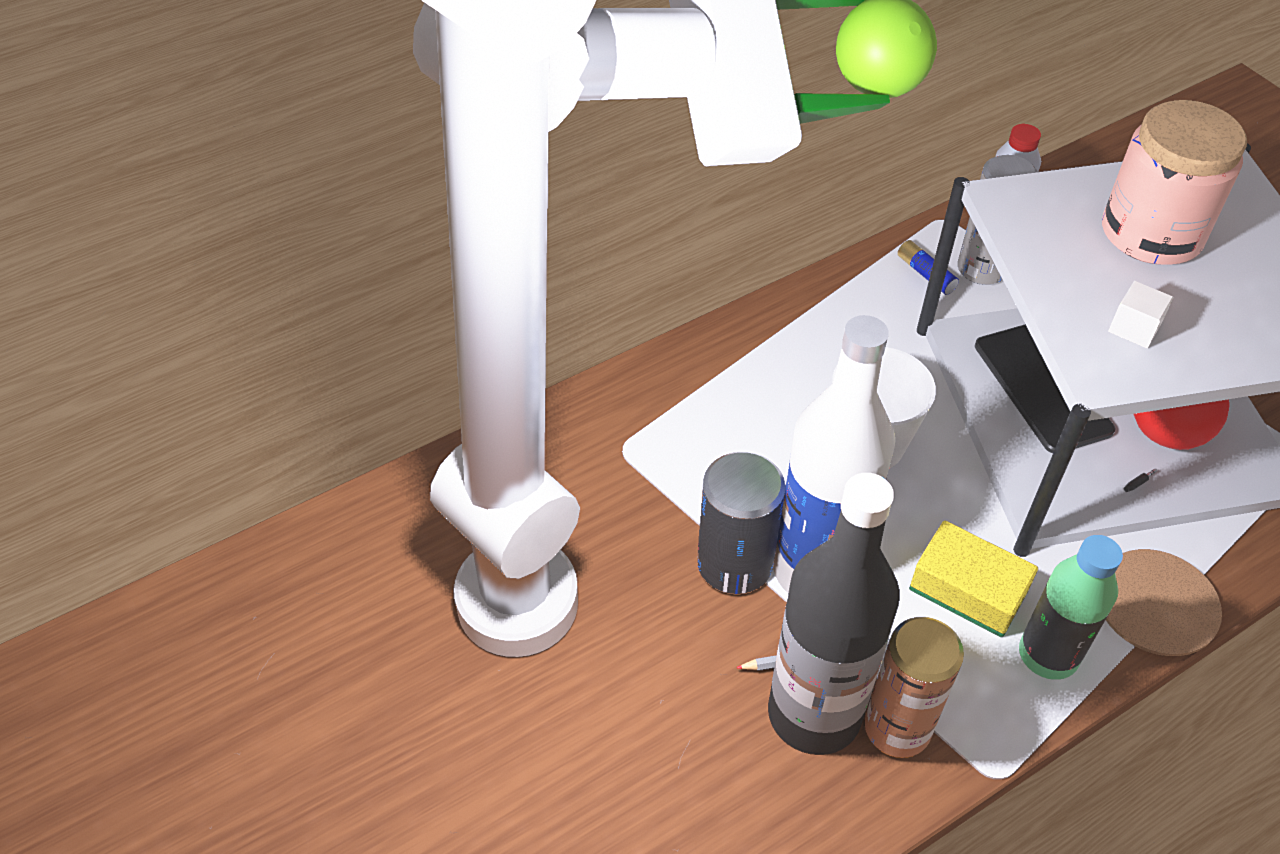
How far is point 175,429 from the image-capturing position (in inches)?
85.85

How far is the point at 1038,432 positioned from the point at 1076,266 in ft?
0.580

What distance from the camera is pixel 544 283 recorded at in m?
0.809

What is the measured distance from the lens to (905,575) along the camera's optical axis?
1.122 meters

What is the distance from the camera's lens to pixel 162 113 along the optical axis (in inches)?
106.41

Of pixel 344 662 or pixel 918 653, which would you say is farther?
pixel 344 662

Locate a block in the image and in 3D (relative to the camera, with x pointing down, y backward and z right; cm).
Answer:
(1140, 314), at (-8.7, -100.7, 38.9)

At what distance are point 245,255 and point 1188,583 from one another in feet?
6.089

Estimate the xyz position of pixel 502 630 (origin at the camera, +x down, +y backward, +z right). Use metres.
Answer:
(0.165, -1.049, -0.111)

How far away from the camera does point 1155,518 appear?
114.3 centimetres

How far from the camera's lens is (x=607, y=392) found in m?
1.252

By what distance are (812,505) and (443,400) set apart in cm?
131.6

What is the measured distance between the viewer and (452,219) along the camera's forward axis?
2.497 feet

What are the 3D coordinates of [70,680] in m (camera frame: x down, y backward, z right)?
(0.207, -1.057, -0.464)

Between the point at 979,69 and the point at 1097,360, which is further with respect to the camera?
the point at 979,69

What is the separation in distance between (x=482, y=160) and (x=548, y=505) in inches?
12.24

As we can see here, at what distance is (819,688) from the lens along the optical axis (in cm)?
93.7

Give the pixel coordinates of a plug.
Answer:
[1138,481]

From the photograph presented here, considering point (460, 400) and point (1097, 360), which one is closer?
point (460, 400)
